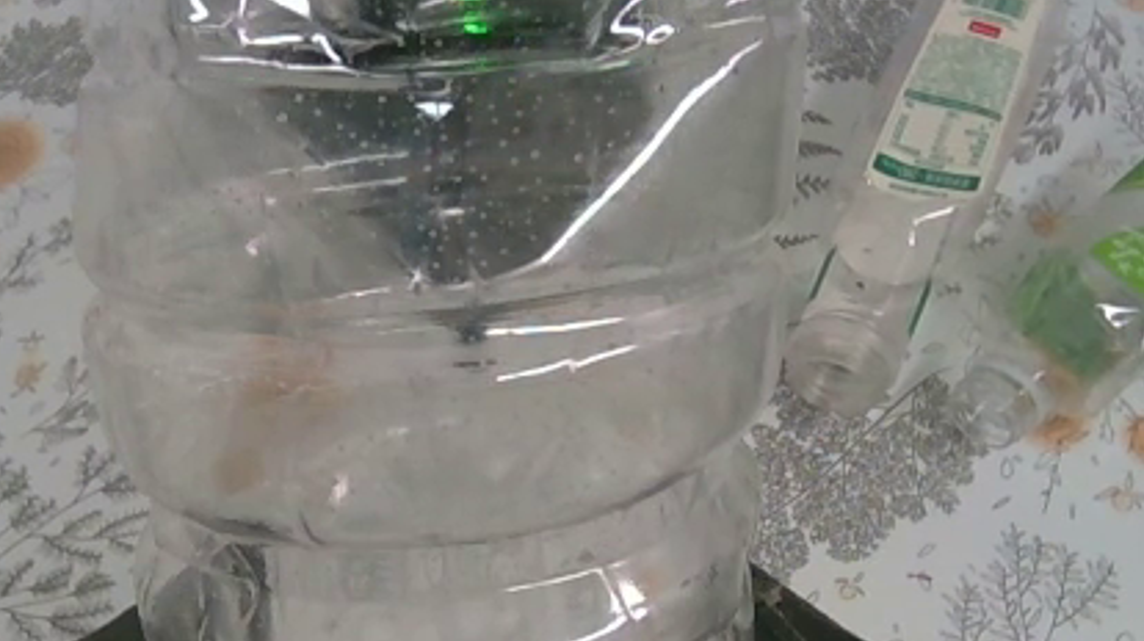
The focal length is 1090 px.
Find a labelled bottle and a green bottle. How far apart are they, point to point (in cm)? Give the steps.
Labelled bottle: pixel (938, 117), depth ≈ 41.9 cm
Green bottle: pixel (1126, 269), depth ≈ 38.9 cm
Offset in the image plane ≈ 8.4 cm
Depth offset = 41.9 − 38.9 = 3.0 cm
Straight-line distance = √(offset in the image plane² + depth offset²) = √(8.4² + 3.0²) = 8.9 cm
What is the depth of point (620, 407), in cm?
10.5
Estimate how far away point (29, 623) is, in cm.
41.2
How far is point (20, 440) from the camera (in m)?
0.445
